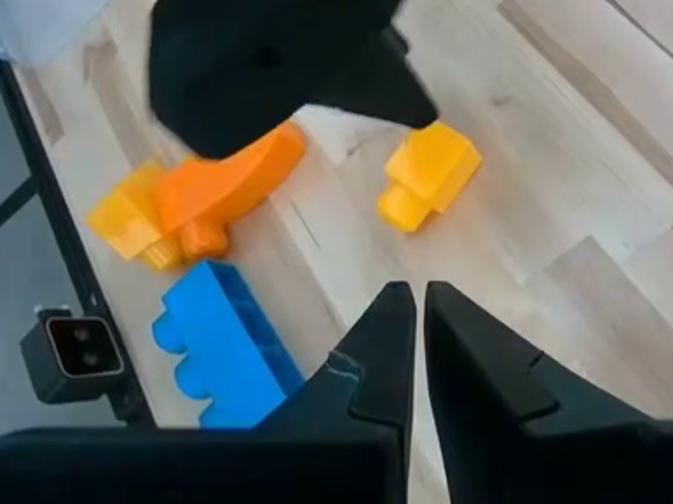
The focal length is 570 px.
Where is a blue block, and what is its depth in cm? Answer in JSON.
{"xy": [239, 372], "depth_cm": 30.7}
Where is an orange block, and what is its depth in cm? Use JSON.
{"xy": [208, 192], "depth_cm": 33.9}
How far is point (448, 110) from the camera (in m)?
0.33
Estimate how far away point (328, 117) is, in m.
0.35
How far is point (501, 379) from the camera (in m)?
0.07
